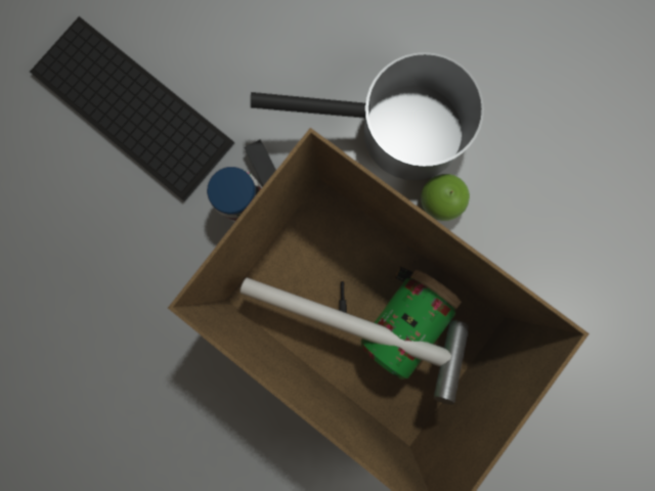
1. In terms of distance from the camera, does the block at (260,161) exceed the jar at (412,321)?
Yep
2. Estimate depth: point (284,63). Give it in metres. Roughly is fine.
Approx. 0.71 m
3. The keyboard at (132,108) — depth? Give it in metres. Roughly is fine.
Approx. 0.70 m
